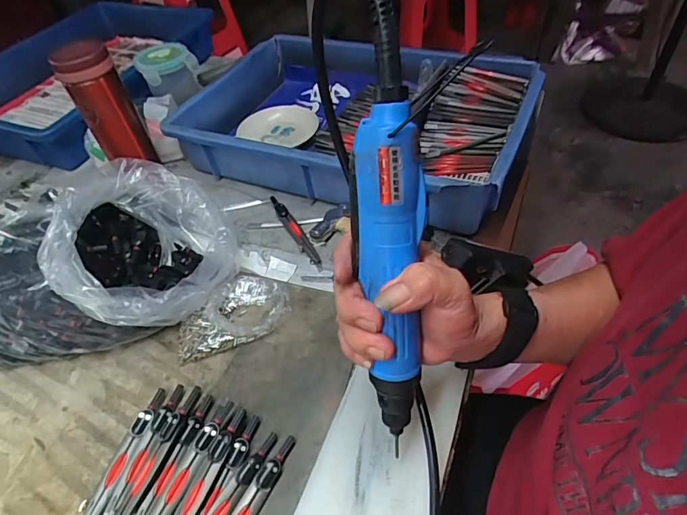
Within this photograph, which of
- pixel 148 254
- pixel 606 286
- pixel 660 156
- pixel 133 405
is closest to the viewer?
pixel 606 286

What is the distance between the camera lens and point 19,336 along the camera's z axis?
0.409 metres

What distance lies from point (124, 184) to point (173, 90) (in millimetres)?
301

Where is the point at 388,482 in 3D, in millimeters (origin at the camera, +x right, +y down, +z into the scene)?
(33, 166, 329)

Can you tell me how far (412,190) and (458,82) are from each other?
44.0cm

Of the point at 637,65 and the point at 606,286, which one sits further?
the point at 637,65

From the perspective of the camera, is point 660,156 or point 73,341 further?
point 660,156

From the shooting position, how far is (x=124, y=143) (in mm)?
571

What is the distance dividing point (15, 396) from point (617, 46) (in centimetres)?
237.6

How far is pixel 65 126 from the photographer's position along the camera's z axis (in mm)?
604

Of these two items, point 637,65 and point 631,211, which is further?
point 637,65

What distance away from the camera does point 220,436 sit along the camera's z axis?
1.145ft

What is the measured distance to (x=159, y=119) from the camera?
62.9 cm

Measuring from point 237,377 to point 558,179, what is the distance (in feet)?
4.605

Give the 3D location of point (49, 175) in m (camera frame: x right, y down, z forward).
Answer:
(-0.440, -0.123, 0.665)

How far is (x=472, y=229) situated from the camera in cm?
48.4

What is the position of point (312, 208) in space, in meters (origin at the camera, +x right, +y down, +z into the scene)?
(-0.040, -0.062, 0.566)

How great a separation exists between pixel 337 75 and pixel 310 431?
0.581m

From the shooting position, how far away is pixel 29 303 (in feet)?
1.332

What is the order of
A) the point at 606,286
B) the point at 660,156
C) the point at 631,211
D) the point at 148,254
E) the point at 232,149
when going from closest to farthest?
the point at 606,286
the point at 148,254
the point at 232,149
the point at 631,211
the point at 660,156

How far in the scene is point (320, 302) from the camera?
456 mm

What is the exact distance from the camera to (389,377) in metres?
0.278

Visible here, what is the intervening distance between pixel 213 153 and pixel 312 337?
0.298 m
